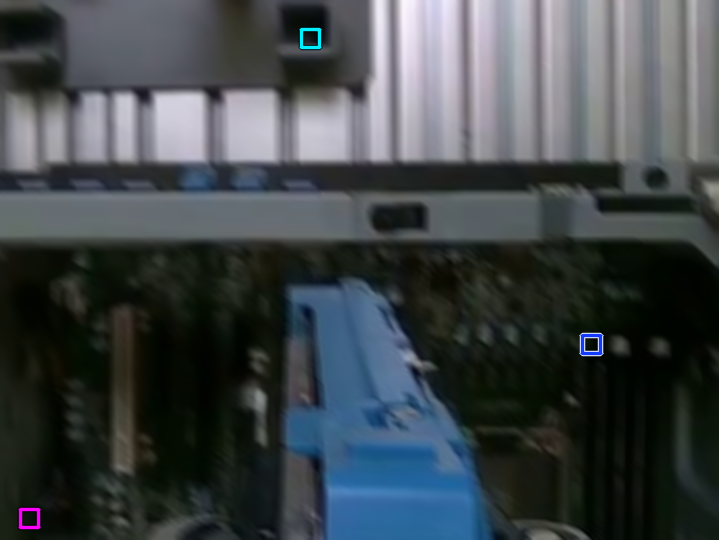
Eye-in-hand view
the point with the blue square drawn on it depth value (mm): 480
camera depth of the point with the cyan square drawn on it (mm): 445
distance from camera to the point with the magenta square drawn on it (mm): 428
